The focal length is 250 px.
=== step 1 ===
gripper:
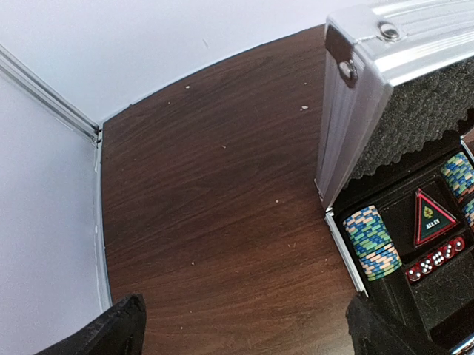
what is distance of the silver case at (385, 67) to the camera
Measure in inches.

2.1

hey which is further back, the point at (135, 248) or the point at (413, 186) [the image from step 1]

point at (135, 248)

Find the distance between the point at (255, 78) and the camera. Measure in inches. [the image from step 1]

14.9

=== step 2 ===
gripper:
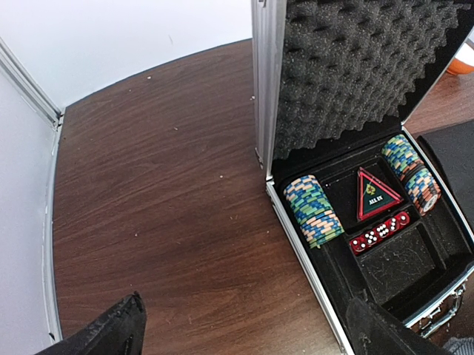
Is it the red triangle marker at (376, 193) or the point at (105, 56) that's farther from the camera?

point at (105, 56)

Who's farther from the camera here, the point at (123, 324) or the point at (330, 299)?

point at (330, 299)

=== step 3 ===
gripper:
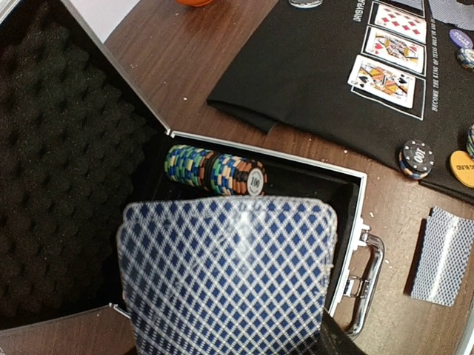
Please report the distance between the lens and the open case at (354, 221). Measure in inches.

7.8

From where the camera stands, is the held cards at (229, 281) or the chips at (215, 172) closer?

held cards

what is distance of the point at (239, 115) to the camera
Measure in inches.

10.9

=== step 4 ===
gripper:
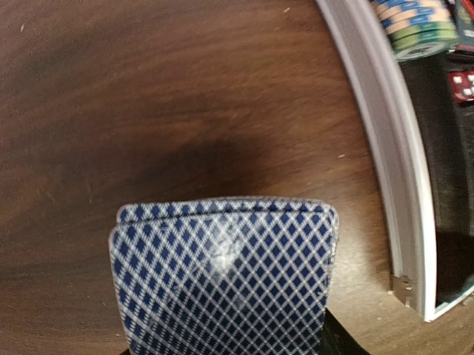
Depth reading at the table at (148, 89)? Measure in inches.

3.9

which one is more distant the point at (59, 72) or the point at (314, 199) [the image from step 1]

point at (59, 72)

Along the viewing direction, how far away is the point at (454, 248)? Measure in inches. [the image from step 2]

8.8

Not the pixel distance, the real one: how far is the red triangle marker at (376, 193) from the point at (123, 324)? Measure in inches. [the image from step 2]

11.1

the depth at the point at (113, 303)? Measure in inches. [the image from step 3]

8.5

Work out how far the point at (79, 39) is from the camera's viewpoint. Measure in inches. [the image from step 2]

13.2

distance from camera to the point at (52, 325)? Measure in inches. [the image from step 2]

9.2

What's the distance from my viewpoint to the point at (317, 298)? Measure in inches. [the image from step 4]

2.5

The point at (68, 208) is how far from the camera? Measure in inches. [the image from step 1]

14.2

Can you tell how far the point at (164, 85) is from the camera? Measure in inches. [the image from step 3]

12.9

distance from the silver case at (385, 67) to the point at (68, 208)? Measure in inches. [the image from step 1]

18.3

